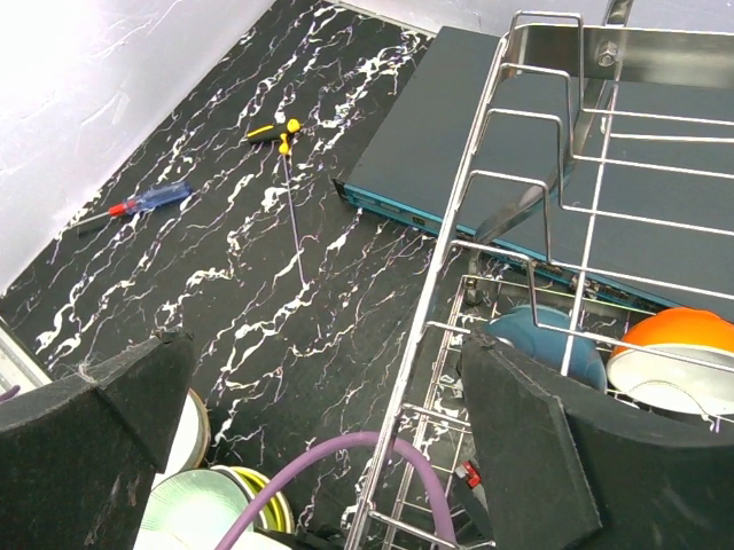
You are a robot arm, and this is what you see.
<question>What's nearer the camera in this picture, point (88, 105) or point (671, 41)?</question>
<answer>Point (671, 41) sits closer.</answer>
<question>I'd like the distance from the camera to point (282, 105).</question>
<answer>That's 0.750 m.</answer>
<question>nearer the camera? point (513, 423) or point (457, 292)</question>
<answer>Should be point (513, 423).</answer>
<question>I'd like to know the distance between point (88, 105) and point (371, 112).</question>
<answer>Just about 0.395 m.</answer>
